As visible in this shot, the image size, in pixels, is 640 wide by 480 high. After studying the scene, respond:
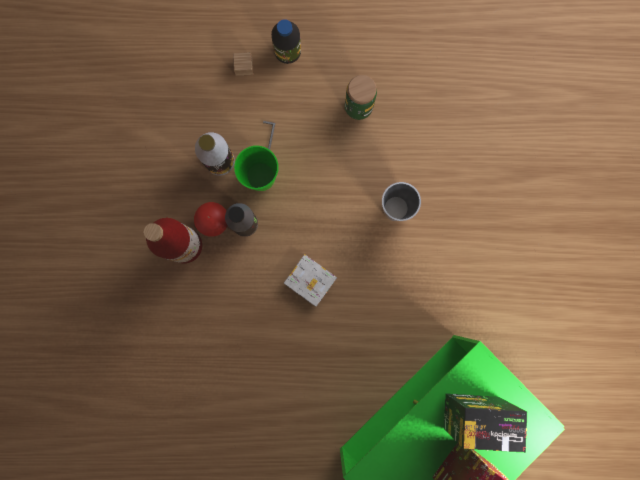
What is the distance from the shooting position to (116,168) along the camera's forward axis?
1.595m

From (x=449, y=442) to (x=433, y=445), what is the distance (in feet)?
0.093

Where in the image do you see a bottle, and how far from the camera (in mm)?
(241, 219), 1416 mm

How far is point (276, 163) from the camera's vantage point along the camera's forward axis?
4.875 feet

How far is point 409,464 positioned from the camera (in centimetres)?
128.7

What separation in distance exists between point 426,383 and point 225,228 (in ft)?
1.728

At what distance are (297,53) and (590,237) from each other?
2.404 feet

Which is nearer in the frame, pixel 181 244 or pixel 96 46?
pixel 181 244

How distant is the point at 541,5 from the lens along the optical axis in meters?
1.623

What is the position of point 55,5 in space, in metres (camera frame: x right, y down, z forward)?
(-0.577, -0.511, 1.626)

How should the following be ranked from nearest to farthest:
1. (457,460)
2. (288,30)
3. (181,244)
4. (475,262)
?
(457,460) → (181,244) → (288,30) → (475,262)

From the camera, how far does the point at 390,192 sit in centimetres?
152.7

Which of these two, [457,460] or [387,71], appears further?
[387,71]

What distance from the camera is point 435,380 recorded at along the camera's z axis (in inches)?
60.94

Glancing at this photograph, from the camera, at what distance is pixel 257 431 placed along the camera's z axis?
154.7cm

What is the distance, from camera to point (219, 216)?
4.998 ft

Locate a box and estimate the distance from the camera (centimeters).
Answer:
(485, 423), 111.6 centimeters

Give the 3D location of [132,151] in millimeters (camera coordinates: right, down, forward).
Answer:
(-402, -190, 1598)

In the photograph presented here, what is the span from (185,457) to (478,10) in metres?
1.138
